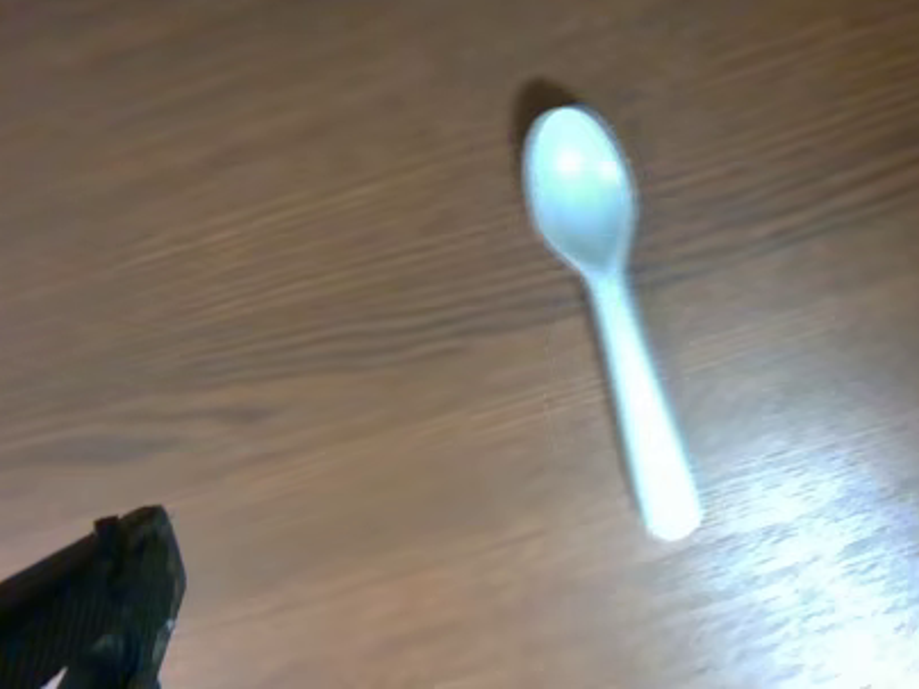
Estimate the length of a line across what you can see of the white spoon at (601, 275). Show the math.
Actual span ~ 16.0 cm
Edges: (557, 111), (674, 541)
Span in the image = sqrt((674 - 557)**2 + (541 - 111)**2) = 446 px
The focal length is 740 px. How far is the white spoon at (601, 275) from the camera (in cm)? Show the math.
Depth = focal length * actual span / span in the image = 740 * 16.0 / 446 = 26.5 cm
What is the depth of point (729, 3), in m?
0.243
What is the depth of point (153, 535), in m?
0.089
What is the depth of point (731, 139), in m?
0.251
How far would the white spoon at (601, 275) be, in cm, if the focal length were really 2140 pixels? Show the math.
Depth = focal length * actual span / span in the image = 2140 * 16.0 / 446 = 76.8 cm
